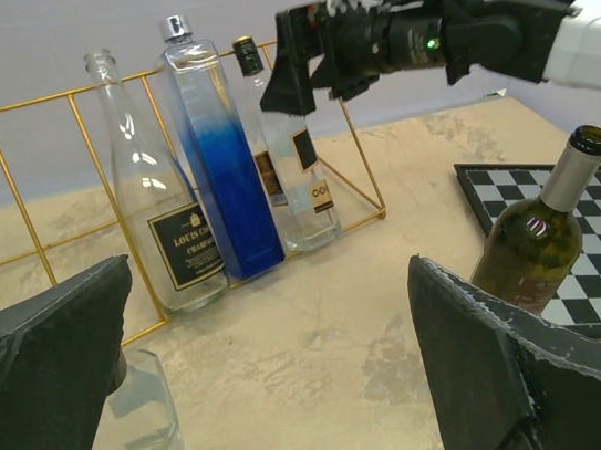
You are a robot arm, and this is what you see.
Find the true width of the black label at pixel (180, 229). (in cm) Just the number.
5.8
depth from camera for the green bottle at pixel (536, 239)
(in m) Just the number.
0.404
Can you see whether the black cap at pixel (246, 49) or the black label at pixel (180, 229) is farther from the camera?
black cap
